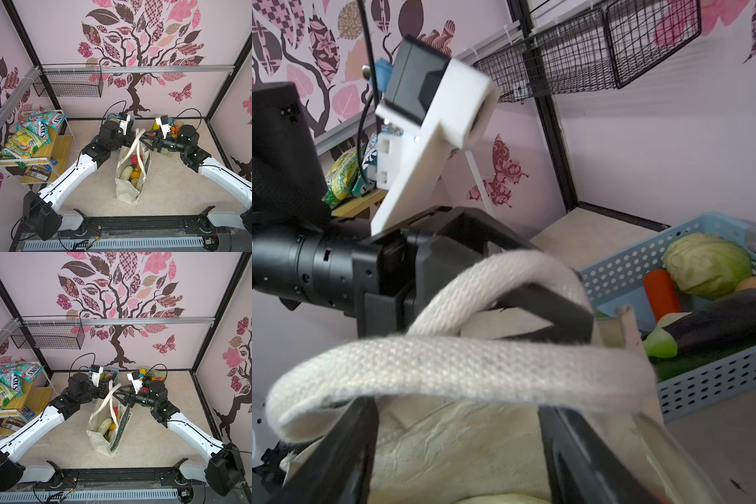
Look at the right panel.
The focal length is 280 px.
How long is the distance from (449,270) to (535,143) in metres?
0.731

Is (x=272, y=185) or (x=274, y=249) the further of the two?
(x=274, y=249)

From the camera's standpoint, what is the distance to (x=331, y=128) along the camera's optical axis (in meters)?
0.528

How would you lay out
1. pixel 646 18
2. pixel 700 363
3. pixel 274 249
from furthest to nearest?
pixel 646 18 > pixel 700 363 > pixel 274 249

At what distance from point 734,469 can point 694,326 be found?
133 millimetres

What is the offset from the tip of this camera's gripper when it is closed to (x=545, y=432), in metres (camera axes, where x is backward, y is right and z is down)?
(0.000, 0.029, 0.007)

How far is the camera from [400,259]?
12.8 centimetres

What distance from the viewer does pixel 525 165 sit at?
2.585 feet

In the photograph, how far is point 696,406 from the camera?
381mm

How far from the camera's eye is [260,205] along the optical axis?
0.432 feet

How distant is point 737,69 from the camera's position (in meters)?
0.443

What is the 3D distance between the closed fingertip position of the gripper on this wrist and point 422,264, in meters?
0.050

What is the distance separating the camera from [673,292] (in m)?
0.488

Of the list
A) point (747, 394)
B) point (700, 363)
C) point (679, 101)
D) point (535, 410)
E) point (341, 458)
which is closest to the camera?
point (341, 458)

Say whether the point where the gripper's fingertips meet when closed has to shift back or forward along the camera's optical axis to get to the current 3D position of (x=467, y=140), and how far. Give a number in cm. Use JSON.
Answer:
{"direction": "forward", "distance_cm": 3.3}

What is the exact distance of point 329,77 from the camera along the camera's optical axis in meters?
0.505

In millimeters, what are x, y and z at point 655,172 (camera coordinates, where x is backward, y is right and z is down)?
(-631, 301, -155)

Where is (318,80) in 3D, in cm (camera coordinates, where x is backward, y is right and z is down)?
(-49.8, -37.1, -32.2)

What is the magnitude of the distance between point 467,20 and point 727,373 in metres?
0.725

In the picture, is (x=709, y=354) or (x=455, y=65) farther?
(x=709, y=354)

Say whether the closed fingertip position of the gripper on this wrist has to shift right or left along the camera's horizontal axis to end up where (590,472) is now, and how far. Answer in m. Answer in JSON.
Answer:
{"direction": "right", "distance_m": 0.035}

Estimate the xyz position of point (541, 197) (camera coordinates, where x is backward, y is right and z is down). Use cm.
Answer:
(-84.4, 10.0, -15.2)

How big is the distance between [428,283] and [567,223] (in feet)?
2.307

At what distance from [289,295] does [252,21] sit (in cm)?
58.3

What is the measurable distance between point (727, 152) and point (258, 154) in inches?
24.47

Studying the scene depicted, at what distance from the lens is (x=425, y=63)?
0.379 feet
